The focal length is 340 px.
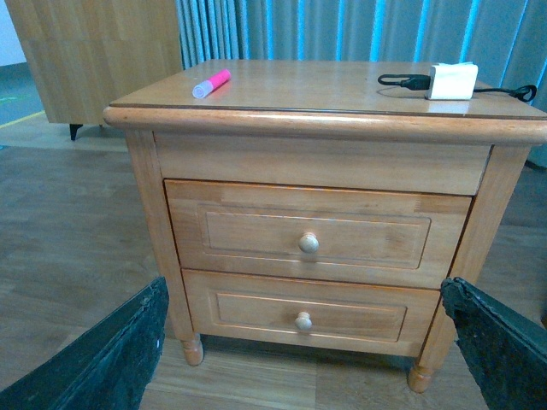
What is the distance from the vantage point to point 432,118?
0.340 meters

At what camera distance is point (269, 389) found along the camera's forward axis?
61.1 cm

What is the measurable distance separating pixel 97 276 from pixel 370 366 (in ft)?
2.277

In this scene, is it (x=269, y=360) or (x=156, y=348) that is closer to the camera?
(x=156, y=348)

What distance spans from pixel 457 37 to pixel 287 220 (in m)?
1.178

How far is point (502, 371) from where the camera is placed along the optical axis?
0.253ft

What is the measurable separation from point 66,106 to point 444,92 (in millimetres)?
1736

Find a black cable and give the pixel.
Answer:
(418,83)

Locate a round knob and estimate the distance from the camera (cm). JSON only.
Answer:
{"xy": [309, 243], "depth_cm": 42.8}

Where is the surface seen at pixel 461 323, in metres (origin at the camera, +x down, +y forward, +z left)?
(0.031, 0.092, -0.051)

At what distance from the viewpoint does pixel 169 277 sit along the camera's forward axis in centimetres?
52.1

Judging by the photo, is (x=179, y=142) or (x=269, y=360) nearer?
(x=179, y=142)

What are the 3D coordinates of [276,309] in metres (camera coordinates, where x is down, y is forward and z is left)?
(0.156, 0.526, -0.003)

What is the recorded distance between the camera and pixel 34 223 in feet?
3.598

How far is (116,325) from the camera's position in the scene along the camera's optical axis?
0.254 feet

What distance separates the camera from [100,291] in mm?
830

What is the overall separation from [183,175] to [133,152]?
0.212 feet

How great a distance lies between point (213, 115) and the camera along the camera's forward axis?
36.2 centimetres

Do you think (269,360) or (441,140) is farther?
(269,360)
